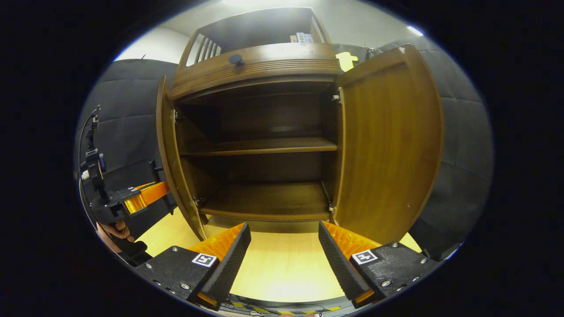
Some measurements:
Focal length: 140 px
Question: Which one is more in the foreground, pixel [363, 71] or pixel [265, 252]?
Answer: pixel [363, 71]

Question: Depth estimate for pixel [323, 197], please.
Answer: 0.566 metres

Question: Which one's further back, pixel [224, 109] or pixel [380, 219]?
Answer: pixel [224, 109]

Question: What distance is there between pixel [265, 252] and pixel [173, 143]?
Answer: 0.530 metres

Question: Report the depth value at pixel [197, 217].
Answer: 0.461 metres

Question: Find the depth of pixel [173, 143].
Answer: 0.368 metres

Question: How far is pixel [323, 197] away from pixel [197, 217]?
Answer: 0.541 metres

